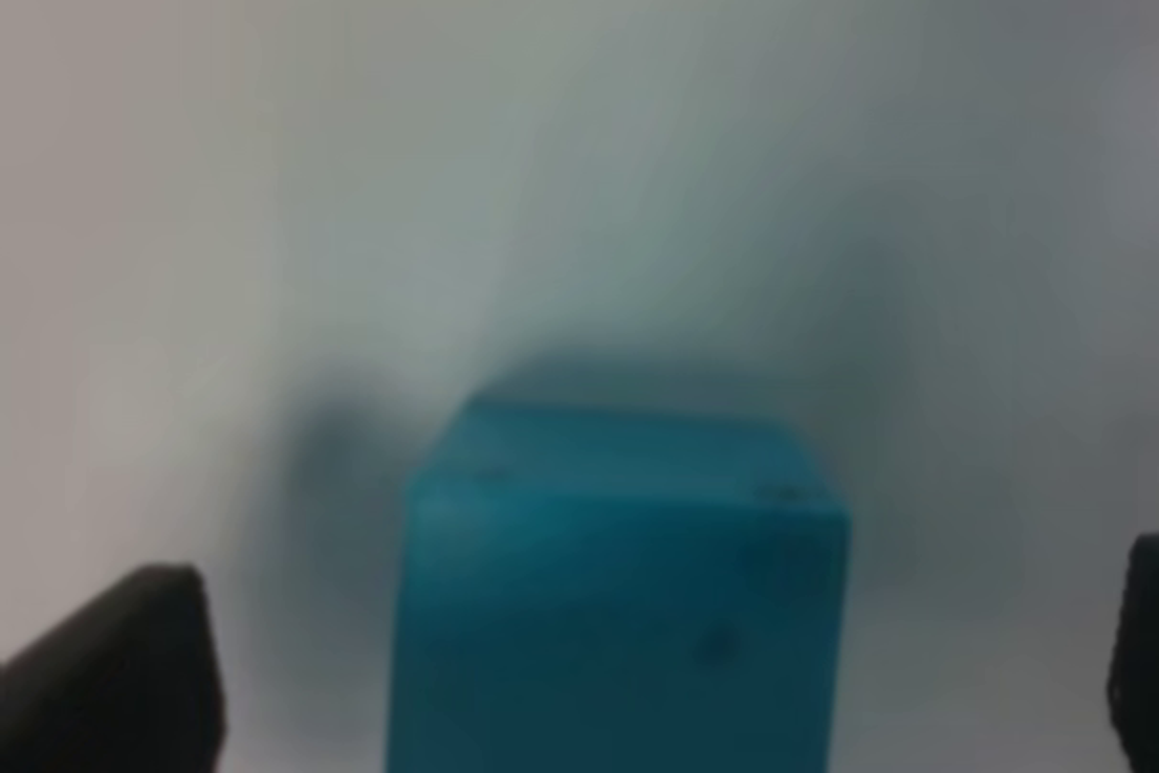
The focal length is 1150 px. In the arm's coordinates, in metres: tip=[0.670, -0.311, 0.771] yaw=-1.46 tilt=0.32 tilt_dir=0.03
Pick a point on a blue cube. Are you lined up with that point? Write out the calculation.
Blue cube: pixel (622, 603)
Spot straight below the gripper: (653, 616)
Error right in the image ≈ -0.003 m
Error up in the image ≈ 0.005 m
Image right, in the arm's axes = (cos(yaw), sin(yaw)) = (cos(-1.46), sin(-1.46)) = (0.111, -0.994)
Image up, in the arm's axes = (-sin(yaw), cos(yaw)) = (0.994, 0.111)
Move = error right · image right + error up · image up = -0.003 · (0.111, -0.994) + 0.005 · (0.994, 0.111) = (0.005, 0.004) m
New position = tip + move = (0.670, -0.311) + (0.005, 0.004) = (0.675, -0.307) m
Distance to move = √(0.005² + 0.004²) = 0.006 m
Lined up (within 0.02 m)? 0.006 < 0.02, so yes
